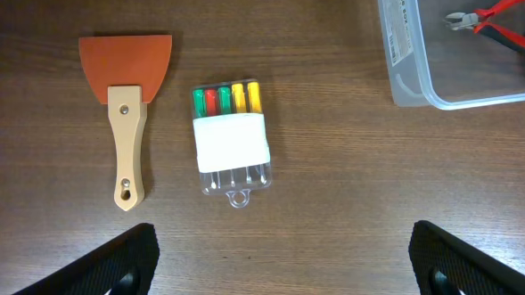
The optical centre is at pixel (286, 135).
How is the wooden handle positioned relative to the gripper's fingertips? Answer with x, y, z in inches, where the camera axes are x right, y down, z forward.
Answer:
-6.4, -2.4, 8.0
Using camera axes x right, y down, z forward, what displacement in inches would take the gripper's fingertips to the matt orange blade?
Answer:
-6.6, -4.4, 8.0
